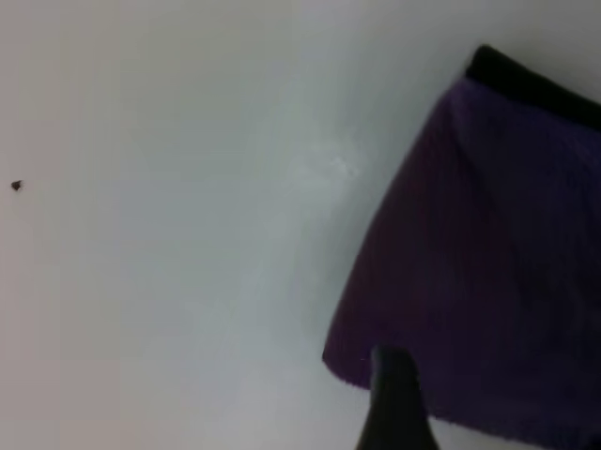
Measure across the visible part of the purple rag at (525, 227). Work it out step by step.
Actual span ≈ 11.5 cm
Endpoints: (449, 421), (569, 117)
Span in pixels = √((569 − 449)² + (421 − 117)²) = 327 px
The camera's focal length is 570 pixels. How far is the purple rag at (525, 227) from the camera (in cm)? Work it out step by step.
Depth = focal length × actual span ÷ span in pixels = 570 × 11.5 ÷ 327 = 20.0 cm
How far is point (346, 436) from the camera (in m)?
0.23
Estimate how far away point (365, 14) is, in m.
0.21
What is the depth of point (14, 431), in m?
0.24
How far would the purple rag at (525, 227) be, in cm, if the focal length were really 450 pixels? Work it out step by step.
Depth = focal length × actual span ÷ span in pixels = 450 × 11.5 ÷ 327 = 15.8 cm
